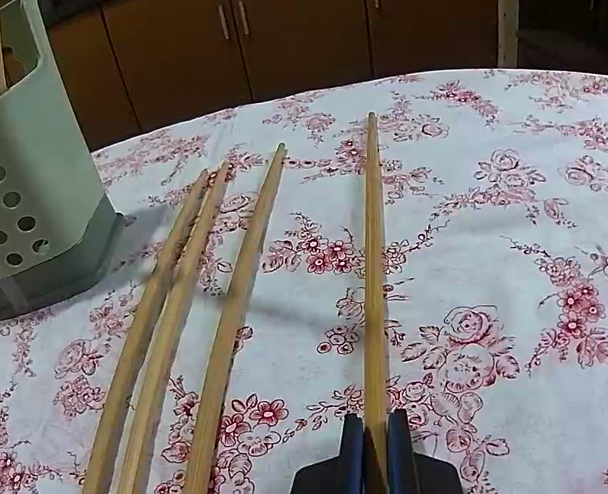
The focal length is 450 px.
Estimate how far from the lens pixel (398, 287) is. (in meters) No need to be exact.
Close to 0.17 m.
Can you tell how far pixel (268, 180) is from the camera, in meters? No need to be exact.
Roughly 0.24 m.
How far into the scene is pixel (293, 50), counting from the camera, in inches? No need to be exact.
About 50 in from the camera.
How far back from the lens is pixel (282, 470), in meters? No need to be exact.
Roughly 0.12 m.
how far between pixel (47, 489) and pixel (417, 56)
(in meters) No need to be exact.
Around 1.43 m.
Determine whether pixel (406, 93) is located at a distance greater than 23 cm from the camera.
yes
